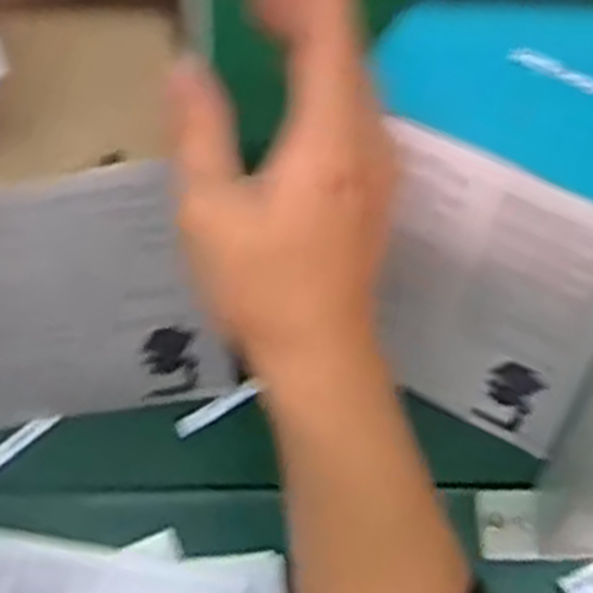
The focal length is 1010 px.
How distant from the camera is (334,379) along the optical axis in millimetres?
391

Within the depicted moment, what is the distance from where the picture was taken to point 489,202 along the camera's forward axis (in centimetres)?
43.6

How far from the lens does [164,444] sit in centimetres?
61.1

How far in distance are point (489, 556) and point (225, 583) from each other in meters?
0.148

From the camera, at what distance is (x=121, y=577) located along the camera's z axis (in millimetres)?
528

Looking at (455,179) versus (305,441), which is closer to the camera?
(305,441)

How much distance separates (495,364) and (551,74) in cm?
17.4

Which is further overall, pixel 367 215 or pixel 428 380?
pixel 428 380

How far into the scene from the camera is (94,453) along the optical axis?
60.8 centimetres

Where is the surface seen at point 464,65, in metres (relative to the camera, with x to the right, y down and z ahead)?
(0.075, -0.103, 0.450)

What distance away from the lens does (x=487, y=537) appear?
22.29 inches

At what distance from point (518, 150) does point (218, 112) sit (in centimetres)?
13.4

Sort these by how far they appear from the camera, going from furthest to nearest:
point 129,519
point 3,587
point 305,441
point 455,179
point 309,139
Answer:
1. point 129,519
2. point 3,587
3. point 455,179
4. point 305,441
5. point 309,139

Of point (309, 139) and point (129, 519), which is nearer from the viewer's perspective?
point (309, 139)

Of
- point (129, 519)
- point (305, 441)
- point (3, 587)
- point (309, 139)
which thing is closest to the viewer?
point (309, 139)

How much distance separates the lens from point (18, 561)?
0.529 m

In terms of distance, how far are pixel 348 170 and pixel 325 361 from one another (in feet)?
0.246

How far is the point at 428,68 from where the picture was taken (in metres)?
0.451

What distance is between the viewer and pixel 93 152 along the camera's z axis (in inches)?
17.34

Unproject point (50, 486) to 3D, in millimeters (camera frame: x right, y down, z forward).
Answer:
(-144, 111, 598)

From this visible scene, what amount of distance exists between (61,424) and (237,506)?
0.394 ft

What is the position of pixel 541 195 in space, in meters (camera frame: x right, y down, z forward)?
(0.103, -0.043, 0.422)

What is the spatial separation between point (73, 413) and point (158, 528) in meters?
0.091
